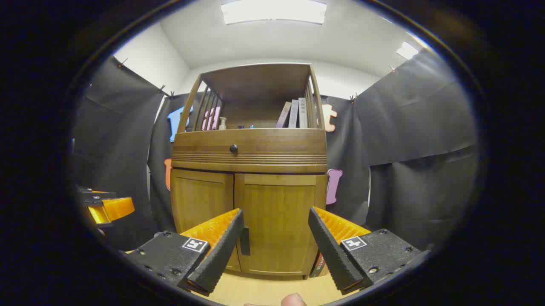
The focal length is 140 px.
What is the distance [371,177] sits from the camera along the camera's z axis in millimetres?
952

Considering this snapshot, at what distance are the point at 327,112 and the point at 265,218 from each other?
3.878 ft

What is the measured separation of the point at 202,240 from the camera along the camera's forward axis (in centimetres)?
6.7

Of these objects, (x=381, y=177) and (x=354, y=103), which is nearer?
(x=381, y=177)

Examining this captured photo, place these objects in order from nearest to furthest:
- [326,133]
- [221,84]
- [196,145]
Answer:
[196,145]
[221,84]
[326,133]

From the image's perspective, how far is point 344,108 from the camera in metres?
1.203

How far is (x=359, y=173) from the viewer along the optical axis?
3.362 ft

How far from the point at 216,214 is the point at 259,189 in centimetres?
17.7

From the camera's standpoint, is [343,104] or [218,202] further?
[343,104]

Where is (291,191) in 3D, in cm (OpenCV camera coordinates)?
(5.2, 11.2, 37.5)

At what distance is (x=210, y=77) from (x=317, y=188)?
804 millimetres

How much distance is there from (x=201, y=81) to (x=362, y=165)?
1.394m

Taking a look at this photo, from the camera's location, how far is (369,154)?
3.144 feet

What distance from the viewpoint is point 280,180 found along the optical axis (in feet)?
1.253

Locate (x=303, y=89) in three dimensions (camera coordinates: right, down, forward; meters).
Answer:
(0.190, -0.475, 0.749)

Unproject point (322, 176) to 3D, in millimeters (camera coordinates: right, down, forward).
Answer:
(142, 66, 375)

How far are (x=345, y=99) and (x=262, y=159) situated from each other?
4.532 ft

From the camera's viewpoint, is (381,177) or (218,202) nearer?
(218,202)

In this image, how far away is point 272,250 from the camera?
1.125ft

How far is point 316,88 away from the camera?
1.656 ft

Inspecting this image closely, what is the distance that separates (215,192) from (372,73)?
10.223 feet

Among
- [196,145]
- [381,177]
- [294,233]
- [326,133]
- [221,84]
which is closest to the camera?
[294,233]

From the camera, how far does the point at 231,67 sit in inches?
21.80
